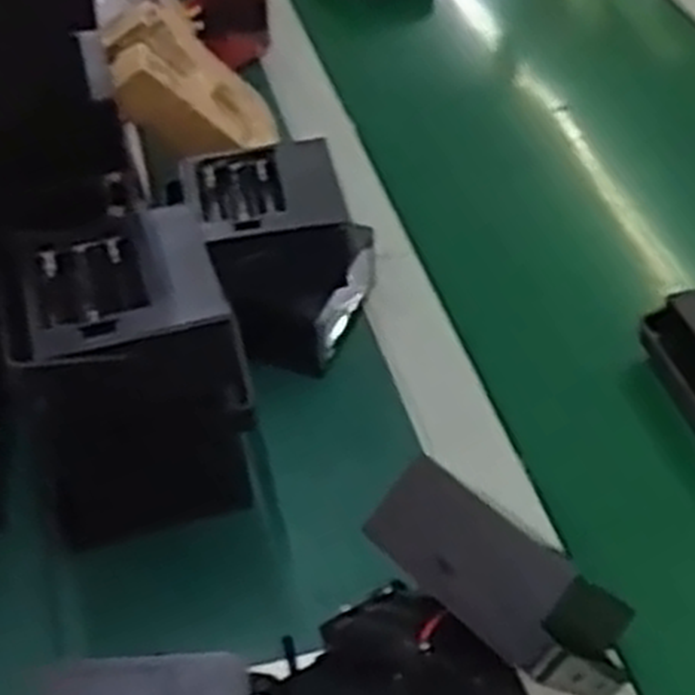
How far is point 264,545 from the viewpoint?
1.804 feet

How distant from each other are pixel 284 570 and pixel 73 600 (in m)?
0.101

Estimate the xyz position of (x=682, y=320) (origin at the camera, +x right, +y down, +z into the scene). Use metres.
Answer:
(0.178, -0.014, 0.595)

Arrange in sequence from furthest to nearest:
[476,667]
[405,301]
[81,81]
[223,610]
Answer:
1. [405,301]
2. [223,610]
3. [81,81]
4. [476,667]

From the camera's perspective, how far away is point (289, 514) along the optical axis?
1.879ft

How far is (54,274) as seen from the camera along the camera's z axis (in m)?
0.513

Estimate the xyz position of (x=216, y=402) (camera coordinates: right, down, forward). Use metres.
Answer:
(-0.058, 0.024, 0.496)

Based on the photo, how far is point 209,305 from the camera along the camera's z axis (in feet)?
1.522

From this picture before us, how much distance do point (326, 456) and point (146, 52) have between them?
0.860 ft

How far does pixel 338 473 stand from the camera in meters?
0.594

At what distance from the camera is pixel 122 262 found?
51.7 centimetres

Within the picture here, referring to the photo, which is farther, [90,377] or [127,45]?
[127,45]

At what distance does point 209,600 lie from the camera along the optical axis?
1.803ft

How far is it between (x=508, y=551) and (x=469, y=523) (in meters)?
0.019

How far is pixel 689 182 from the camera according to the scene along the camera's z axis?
1883 mm

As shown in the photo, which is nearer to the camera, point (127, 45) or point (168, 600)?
point (168, 600)

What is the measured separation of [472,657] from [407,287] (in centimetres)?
27.6

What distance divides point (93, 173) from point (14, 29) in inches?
3.20

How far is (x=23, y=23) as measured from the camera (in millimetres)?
469

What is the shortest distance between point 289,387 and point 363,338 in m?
0.062

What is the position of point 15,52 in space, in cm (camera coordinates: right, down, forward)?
(-14.3, -12.7, 47.6)

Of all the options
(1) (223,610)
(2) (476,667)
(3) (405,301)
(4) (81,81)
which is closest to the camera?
(2) (476,667)

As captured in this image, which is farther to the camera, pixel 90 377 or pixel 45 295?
pixel 45 295
